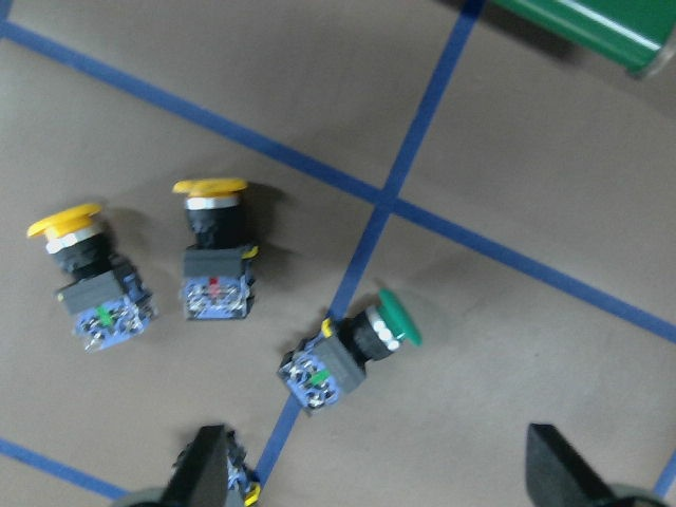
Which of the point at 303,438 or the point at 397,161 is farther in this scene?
the point at 303,438

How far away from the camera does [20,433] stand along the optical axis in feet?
0.987

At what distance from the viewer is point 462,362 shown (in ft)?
0.982

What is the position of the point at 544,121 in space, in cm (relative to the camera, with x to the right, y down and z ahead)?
(11.6, -7.5, 28.0)

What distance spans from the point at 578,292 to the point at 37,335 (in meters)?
0.326

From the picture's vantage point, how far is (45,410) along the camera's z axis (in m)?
0.299

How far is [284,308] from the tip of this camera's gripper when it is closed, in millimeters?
143

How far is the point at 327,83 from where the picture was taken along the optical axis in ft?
0.907

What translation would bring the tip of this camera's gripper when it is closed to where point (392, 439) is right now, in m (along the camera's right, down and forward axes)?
(0.019, 0.058, 0.144)

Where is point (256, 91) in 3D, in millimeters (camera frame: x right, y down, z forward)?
(-49, -92, 277)

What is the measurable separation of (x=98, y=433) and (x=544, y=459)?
0.272 metres

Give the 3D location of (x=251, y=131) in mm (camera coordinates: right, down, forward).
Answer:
(-52, -70, 280)

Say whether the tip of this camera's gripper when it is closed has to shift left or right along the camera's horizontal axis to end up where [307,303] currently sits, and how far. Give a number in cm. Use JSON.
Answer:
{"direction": "left", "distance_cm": 3.3}

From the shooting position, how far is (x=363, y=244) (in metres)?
0.289

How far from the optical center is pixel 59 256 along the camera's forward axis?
0.841 ft

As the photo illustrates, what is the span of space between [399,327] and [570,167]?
138 millimetres

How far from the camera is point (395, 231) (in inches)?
11.35

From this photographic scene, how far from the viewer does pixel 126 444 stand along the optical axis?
0.303 m

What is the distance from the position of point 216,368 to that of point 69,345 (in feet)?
0.292

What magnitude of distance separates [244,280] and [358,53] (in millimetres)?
142

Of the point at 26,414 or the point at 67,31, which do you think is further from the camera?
the point at 26,414

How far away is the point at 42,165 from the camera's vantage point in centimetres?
28.0

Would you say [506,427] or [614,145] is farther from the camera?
[506,427]

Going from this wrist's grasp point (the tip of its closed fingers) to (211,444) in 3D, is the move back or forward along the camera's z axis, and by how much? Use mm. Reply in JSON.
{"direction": "back", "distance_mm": 30}

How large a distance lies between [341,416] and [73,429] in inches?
6.53
